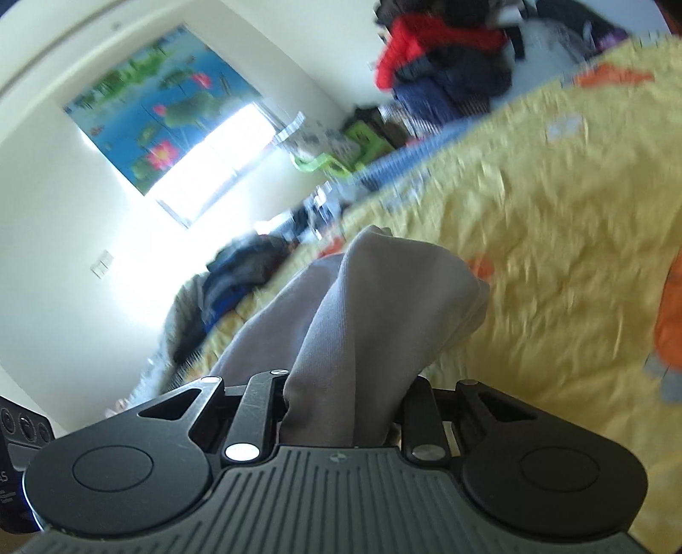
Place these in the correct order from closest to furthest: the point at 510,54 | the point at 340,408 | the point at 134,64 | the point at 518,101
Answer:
1. the point at 340,408
2. the point at 518,101
3. the point at 510,54
4. the point at 134,64

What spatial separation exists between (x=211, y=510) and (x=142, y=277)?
218.2cm

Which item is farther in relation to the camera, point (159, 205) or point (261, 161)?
point (261, 161)

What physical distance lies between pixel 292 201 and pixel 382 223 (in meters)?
1.939

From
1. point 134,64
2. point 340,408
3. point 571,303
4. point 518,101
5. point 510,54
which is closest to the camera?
point 340,408

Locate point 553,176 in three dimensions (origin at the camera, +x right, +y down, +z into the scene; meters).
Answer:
(0.215, -0.108, 0.247)

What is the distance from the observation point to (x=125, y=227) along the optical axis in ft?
5.762

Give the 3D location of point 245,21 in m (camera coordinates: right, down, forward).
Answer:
(-0.827, -2.406, 2.053)

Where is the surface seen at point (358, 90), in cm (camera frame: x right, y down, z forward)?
(18.2, -156.5, 221.5)

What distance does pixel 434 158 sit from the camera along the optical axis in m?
0.515

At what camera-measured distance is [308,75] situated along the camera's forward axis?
7.707 ft

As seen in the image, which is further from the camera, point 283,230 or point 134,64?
point 134,64

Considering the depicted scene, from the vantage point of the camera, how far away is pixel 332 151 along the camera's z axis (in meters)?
1.954

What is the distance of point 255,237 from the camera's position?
31.36 inches

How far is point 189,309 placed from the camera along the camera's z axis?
44.23 inches

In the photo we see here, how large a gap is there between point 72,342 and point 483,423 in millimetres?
2361

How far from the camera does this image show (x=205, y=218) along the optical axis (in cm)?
203.0

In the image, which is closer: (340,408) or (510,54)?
(340,408)

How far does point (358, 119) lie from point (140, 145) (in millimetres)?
1625

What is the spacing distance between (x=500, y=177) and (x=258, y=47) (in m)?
2.799

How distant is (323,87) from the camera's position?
2.383 m

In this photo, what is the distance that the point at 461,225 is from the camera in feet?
1.046

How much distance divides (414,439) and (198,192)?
2.301 m
